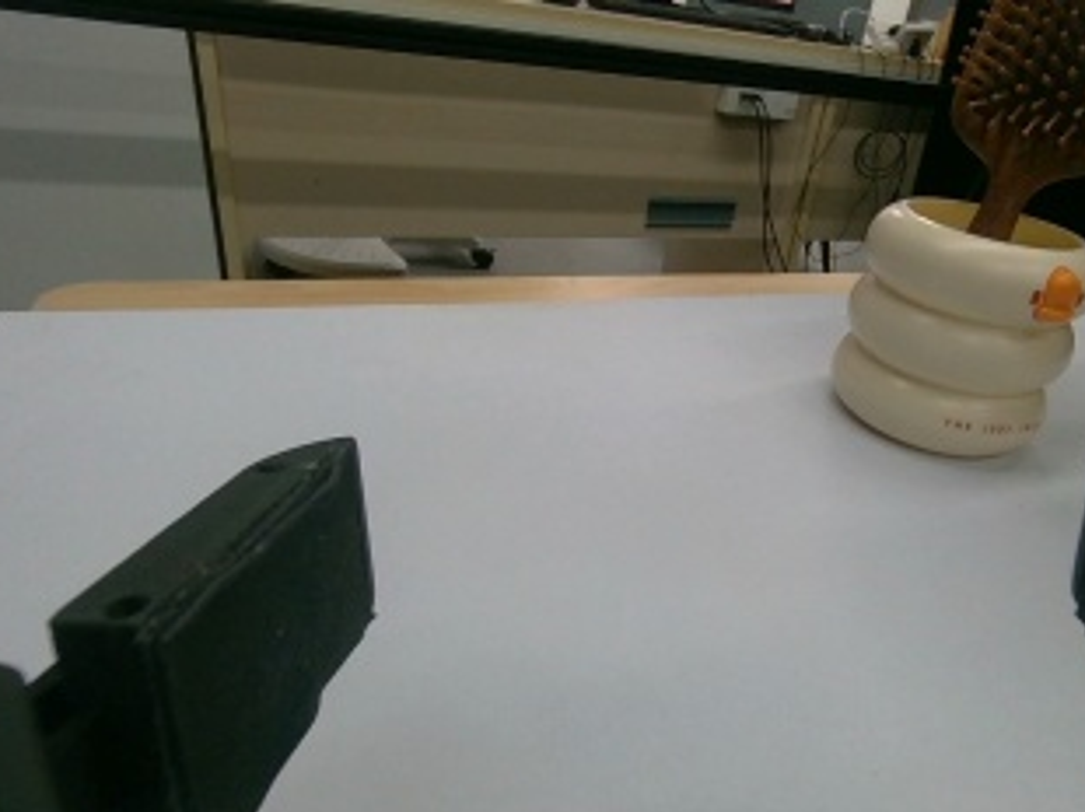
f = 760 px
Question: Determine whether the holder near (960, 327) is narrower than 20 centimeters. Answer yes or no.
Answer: Yes.

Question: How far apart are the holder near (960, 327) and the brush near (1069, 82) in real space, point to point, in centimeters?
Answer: 11.3 centimeters.

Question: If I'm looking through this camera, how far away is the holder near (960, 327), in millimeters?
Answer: 320 millimeters.

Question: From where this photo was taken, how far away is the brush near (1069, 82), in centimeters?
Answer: 31.7 centimeters.

